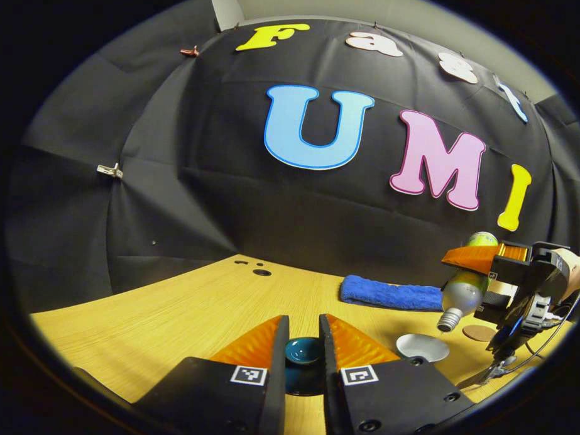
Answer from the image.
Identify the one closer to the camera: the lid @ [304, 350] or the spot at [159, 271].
the lid @ [304, 350]
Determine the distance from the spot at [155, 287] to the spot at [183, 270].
375 mm
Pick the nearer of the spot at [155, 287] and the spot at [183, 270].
the spot at [155, 287]
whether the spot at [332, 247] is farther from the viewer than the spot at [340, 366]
yes
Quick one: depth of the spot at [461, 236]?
512 mm
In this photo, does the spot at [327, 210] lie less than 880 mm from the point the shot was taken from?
yes
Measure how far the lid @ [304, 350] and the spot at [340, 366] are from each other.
39 mm
